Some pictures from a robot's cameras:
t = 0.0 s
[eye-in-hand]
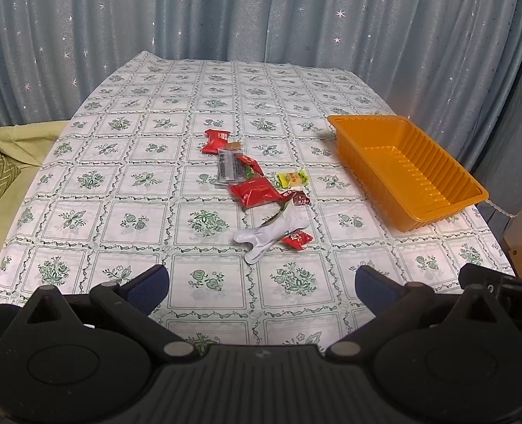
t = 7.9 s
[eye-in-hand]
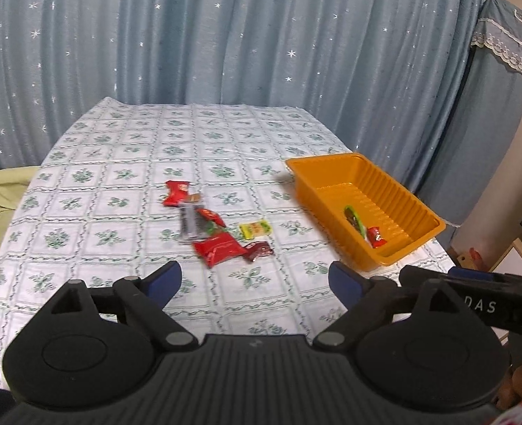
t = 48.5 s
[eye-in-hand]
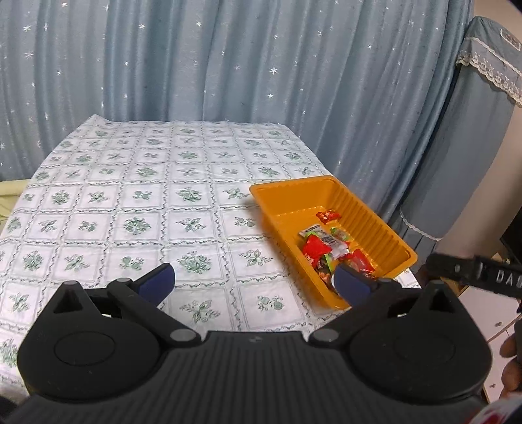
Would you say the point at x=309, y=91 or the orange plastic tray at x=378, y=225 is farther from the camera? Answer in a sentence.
Checking the point at x=309, y=91 against the orange plastic tray at x=378, y=225, the farther from the camera turns out to be the point at x=309, y=91.
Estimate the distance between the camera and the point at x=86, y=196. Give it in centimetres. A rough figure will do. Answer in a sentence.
The estimated depth of the point at x=86, y=196 from the camera is 44 cm.
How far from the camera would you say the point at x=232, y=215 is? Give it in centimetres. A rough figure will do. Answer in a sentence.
The z-distance from the camera to the point at x=232, y=215 is 48 cm.
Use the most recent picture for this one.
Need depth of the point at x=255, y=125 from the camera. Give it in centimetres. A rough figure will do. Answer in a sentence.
The camera is separated from the point at x=255, y=125 by 89 cm.
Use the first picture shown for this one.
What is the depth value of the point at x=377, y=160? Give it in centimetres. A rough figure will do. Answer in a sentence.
The distance between the camera and the point at x=377, y=160 comes out to 53 cm.
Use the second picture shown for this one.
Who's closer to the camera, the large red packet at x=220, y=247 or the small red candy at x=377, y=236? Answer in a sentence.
Comparing the large red packet at x=220, y=247 and the small red candy at x=377, y=236, the smaller distance from the camera belongs to the large red packet.
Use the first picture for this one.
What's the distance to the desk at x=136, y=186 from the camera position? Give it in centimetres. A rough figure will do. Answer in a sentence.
The photo places the desk at x=136, y=186 at a depth of 41 cm.
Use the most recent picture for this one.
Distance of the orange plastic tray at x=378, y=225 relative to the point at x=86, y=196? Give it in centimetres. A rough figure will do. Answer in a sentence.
The direct distance between the point at x=86, y=196 and the orange plastic tray at x=378, y=225 works out to 61 cm.
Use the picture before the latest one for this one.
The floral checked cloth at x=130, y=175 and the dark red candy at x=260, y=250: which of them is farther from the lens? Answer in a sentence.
Seen from the camera, of the floral checked cloth at x=130, y=175 and the dark red candy at x=260, y=250 the further one is the floral checked cloth.
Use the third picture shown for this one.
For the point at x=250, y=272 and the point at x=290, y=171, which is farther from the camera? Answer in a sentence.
Given the point at x=250, y=272 and the point at x=290, y=171, the farther one from the lens is the point at x=290, y=171.
